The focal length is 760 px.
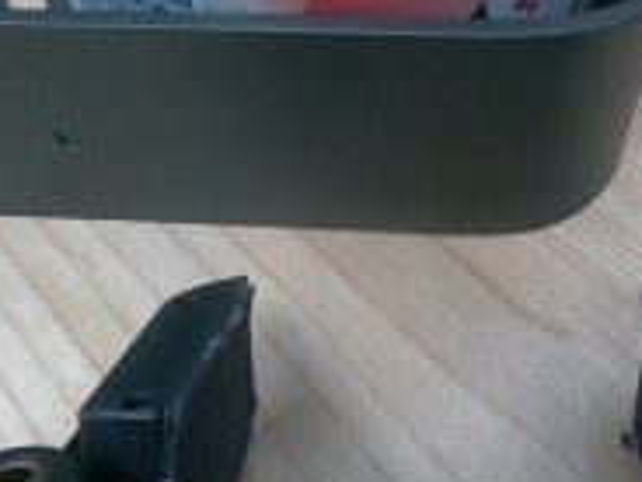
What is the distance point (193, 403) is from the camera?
0.07 meters

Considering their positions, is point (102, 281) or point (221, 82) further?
point (102, 281)

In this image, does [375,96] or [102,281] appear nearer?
[375,96]

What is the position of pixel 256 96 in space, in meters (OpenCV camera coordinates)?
(-0.008, -0.019, 0.103)

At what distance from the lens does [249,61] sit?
98mm

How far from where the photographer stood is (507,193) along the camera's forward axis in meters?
0.12

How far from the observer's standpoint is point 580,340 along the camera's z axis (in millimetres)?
112

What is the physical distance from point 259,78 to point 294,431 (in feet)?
0.16

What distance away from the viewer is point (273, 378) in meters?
0.11

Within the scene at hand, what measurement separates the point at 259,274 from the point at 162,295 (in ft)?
0.05

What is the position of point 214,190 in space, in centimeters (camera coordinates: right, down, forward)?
(-1.6, -0.8, 12.1)

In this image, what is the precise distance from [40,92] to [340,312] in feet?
0.17

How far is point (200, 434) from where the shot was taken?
7.1cm

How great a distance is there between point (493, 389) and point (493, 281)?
1.9 centimetres

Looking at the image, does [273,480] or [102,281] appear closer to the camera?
[273,480]

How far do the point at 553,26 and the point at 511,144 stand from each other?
1.9 centimetres

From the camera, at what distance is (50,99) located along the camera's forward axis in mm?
108

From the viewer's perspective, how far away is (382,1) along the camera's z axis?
95mm

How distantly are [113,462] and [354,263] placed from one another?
6.4cm

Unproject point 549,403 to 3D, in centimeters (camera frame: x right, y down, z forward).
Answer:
(3.3, 2.4, 10.7)

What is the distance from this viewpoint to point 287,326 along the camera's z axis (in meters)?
0.12
